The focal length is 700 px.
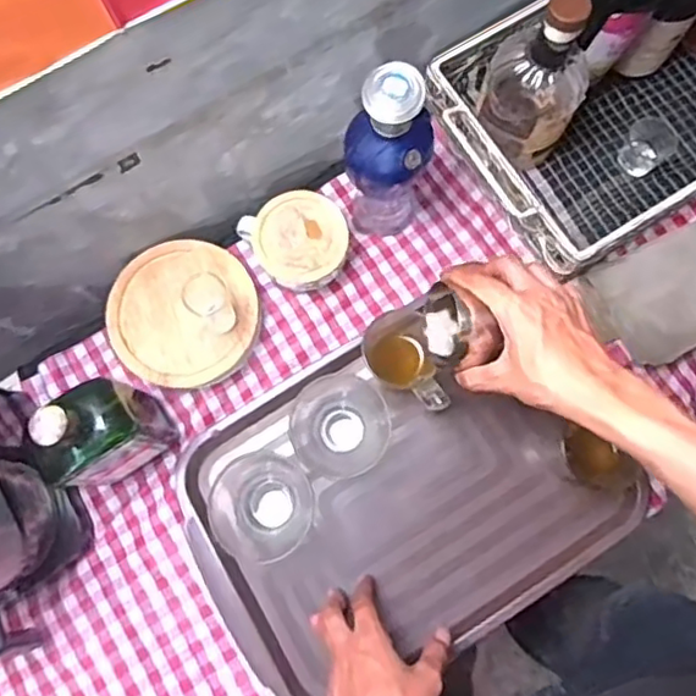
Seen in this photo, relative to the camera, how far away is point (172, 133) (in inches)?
22.53

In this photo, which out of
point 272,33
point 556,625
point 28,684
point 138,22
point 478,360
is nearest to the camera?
point 138,22

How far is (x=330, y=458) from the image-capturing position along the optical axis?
728 mm

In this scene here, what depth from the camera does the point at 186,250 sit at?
730 mm

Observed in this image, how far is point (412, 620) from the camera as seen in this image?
2.312ft

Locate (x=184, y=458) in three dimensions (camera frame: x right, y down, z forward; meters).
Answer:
(-0.169, 0.109, 0.734)

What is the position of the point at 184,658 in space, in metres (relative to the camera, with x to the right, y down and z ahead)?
(-0.158, 0.293, 0.711)

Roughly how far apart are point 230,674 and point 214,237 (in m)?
0.432

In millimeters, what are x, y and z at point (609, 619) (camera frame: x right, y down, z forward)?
(256, 262, 740)

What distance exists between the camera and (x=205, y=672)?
70.8 cm

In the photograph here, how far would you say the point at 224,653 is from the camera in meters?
0.713

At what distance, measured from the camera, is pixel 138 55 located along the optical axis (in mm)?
466

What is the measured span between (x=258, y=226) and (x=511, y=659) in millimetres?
999

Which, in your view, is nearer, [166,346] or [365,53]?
[365,53]

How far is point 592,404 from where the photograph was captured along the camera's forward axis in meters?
0.499

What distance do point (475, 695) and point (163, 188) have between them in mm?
1099

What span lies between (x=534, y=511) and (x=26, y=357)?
0.548m

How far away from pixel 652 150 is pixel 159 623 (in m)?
0.696

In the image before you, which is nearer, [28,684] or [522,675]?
[28,684]

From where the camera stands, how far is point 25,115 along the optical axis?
0.456 meters

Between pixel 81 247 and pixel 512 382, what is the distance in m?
0.414

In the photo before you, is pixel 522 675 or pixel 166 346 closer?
pixel 166 346

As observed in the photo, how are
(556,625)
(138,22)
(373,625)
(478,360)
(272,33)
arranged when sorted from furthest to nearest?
(556,625) → (373,625) → (478,360) → (272,33) → (138,22)
